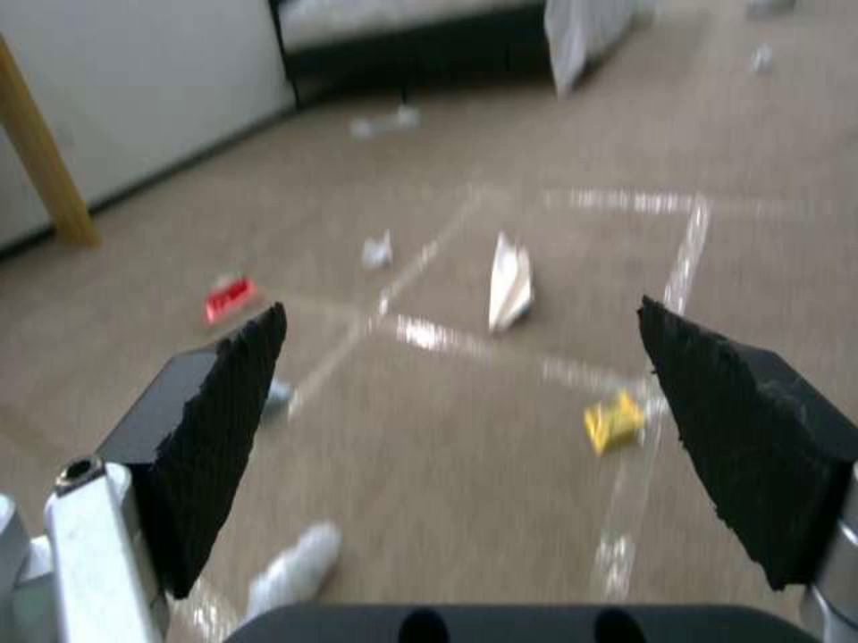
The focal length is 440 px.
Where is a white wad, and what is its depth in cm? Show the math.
Pixel: (510, 297)
Edges: (490, 281), (531, 284)
Apparent size = sqrt((531 - 490)^2 + (284 - 281)^2) = 41 px
Real size ≈ 9.0 cm
Distance from the camera = focal length * real size / apparent size = 440 * 9.0 / 41 = 96.6 cm
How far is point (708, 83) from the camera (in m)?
1.779
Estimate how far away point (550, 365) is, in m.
0.806
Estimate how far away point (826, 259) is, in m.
0.862
